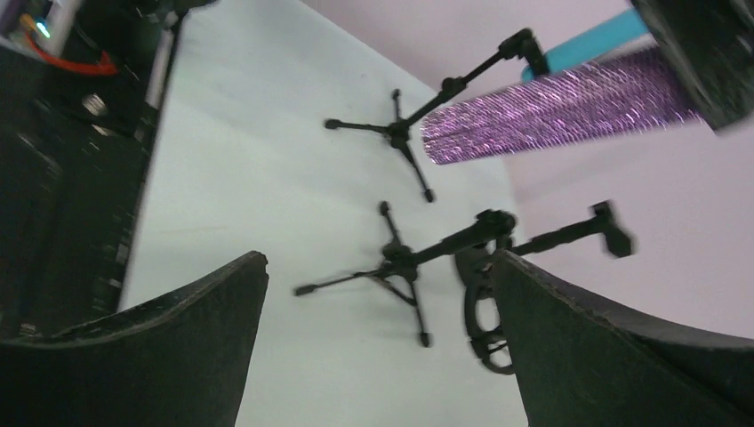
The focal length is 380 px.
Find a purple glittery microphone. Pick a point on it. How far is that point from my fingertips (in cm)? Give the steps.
Where the fingertips would meet: at (378, 259), depth: about 14.9 cm
Purple glittery microphone: at (619, 95), depth: about 17.4 cm
Ahead = object depth - fingertip depth = 17.4 - 14.9 = 2.5 cm
Right of the fingertips: about 11.0 cm
Down from the fingertips: about -7.2 cm
Total distance = sqrt(ahead^2 + right^2 + down^2) = sqrt(2.5^2 + 11.0^2 + (-7.2)^2) = 13.4 cm
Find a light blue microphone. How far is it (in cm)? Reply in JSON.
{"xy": [624, 27], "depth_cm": 42.5}
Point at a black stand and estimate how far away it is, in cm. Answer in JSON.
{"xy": [519, 46], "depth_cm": 45.3}
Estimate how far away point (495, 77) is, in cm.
86.6
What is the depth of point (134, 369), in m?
0.068
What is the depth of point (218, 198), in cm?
37.6
